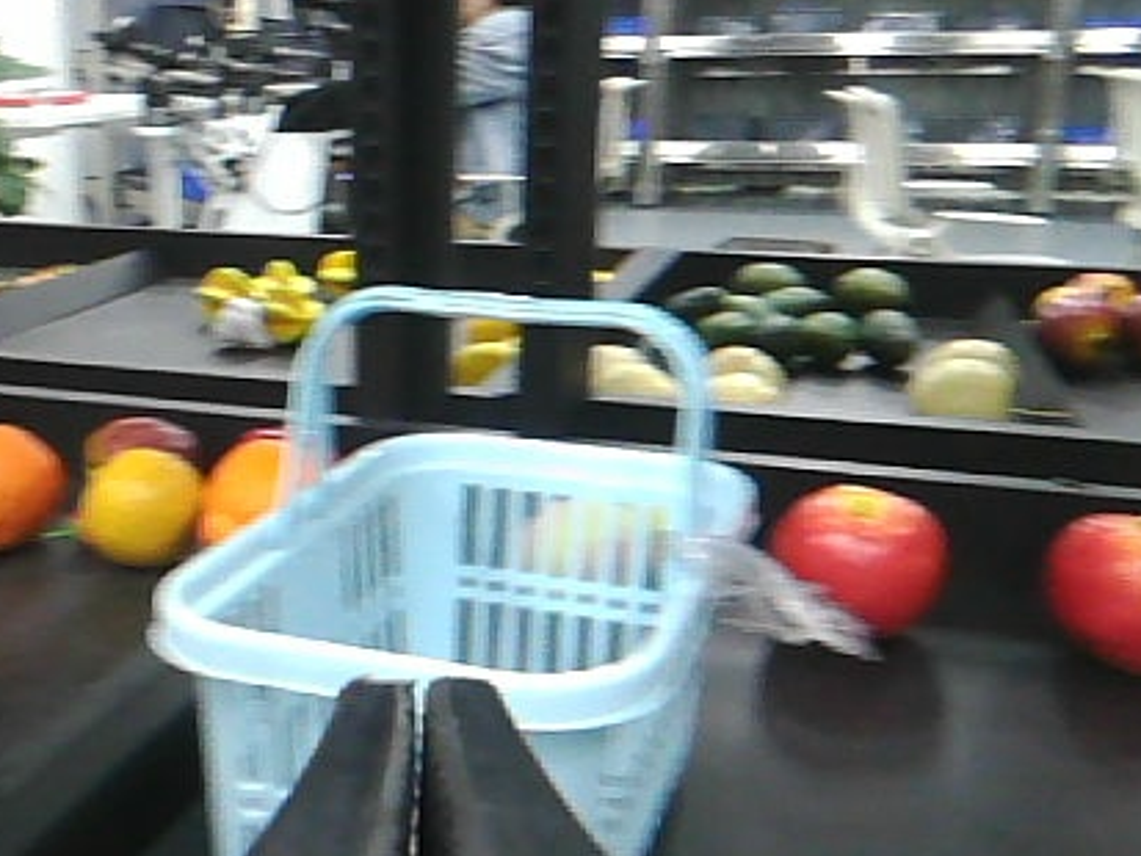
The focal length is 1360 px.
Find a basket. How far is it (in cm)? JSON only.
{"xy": [529, 564], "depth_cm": 71.0}
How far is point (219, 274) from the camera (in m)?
1.681
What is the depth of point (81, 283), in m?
1.802
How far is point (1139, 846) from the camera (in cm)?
61.6
